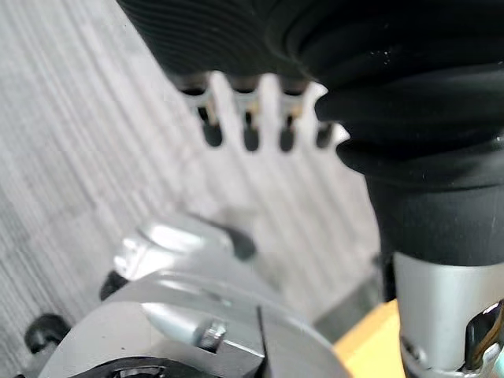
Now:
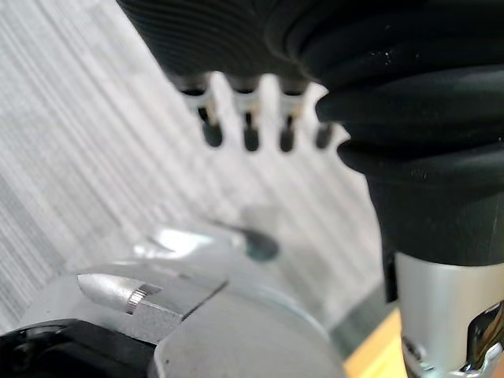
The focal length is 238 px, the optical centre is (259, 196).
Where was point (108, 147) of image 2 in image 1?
[94, 123]
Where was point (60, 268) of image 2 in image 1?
[23, 243]
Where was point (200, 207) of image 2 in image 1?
[183, 198]
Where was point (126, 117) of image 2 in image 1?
[118, 96]
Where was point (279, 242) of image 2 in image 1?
[258, 243]
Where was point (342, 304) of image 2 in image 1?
[311, 311]
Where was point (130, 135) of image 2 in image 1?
[119, 114]
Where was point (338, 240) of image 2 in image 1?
[315, 248]
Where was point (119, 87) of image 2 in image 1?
[115, 64]
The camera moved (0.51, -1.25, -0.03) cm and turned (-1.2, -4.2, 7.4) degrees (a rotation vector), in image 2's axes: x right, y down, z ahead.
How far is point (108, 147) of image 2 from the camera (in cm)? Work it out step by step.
Same point in image 1: (94, 123)
Lens distortion: small
Corrected for the turn = (94, 123) rotated by (1.2, 4.2, -7.4) degrees = (110, 141)
Disparity in y = 141 − 147 = -6 px, too small to triangulate
Depth ≈ 50.8 cm
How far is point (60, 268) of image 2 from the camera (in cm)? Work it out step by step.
Same point in image 1: (23, 243)
Lens distortion: small
Corrected for the turn = (23, 243) rotated by (1.2, 4.2, -7.4) degrees = (63, 262)
Disparity in y = 262 − 268 = -6 px, too small to triangulate
Depth ≈ 47.6 cm
